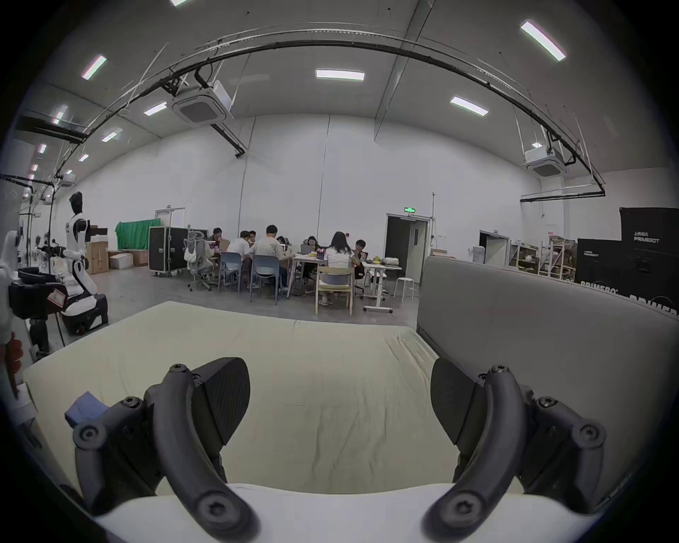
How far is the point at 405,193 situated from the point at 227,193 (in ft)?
18.673

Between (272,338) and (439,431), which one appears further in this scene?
(272,338)

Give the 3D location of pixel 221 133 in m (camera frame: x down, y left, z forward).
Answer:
(-3.560, 3.021, 3.787)

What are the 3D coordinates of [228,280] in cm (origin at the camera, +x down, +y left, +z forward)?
(18.8, 245.8, 403.8)

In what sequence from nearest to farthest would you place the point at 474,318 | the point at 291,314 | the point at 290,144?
the point at 474,318 < the point at 291,314 < the point at 290,144

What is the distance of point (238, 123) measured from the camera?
5192mm

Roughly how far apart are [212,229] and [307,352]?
21.345 feet

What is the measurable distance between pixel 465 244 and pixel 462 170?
106.79 inches

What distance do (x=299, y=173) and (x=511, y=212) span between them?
8417 mm

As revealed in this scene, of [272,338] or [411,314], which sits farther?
[411,314]

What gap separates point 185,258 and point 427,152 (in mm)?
7470

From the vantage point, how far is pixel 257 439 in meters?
0.397

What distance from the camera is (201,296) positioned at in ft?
10.006

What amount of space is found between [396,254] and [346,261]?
176.68 inches

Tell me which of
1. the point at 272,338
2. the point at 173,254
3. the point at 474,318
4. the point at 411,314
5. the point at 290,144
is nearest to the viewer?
the point at 474,318

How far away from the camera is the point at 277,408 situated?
54.1 cm

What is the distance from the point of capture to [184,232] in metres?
4.507

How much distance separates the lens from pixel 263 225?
579.4 centimetres

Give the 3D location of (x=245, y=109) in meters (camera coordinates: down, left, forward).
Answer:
(-5.324, 3.082, 4.713)

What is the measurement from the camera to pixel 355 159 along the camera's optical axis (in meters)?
5.636

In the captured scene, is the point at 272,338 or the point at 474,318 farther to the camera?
the point at 272,338

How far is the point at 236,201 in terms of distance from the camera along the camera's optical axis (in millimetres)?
5637

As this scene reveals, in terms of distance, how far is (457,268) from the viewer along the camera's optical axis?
0.864 m
